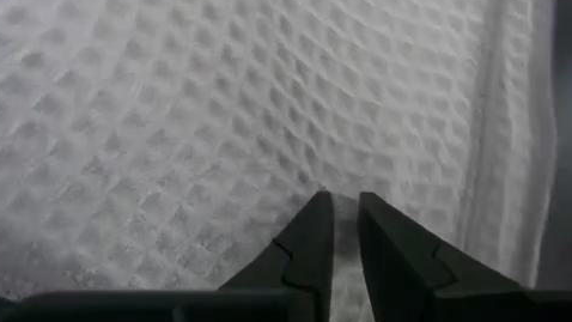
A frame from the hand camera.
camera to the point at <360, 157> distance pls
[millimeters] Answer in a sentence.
The estimated depth of the point at <360, 157> from the camera is 115 millimeters.

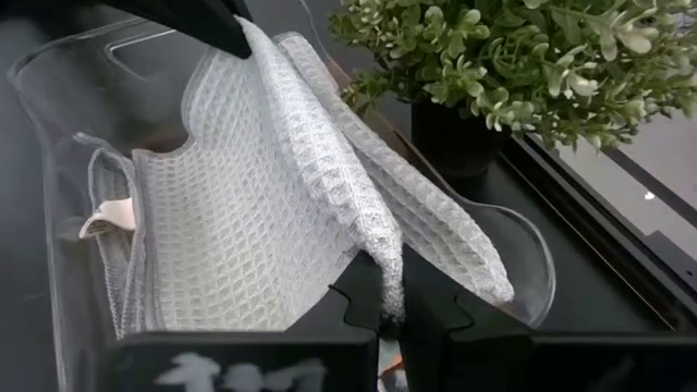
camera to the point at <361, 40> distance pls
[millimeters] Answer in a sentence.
The estimated depth of the point at <361, 40> from the camera is 179 millimeters.

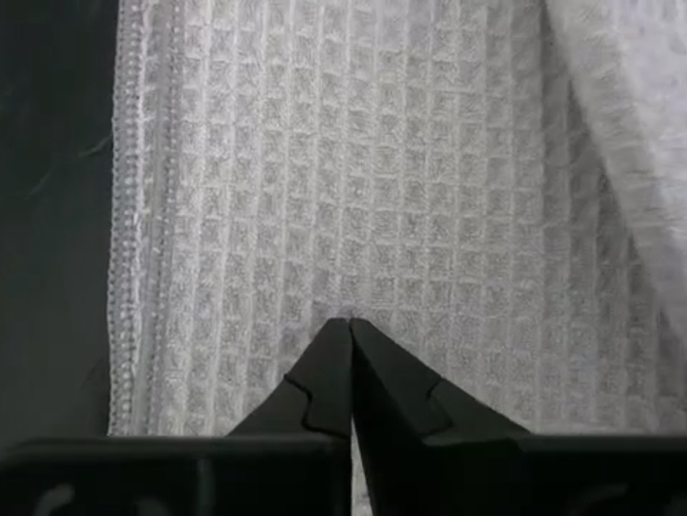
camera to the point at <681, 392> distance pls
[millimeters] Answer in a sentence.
The estimated depth of the point at <681, 392> from the camera is 130 millimeters.

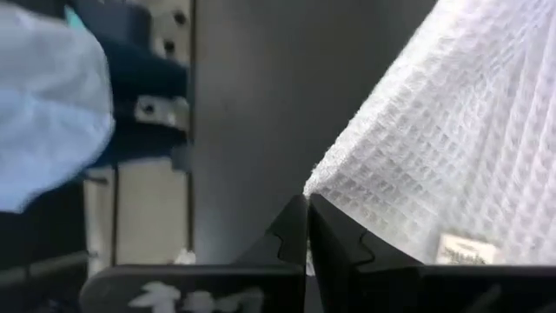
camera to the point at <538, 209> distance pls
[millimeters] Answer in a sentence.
The estimated depth of the point at <538, 209> from the camera is 138 millimeters.

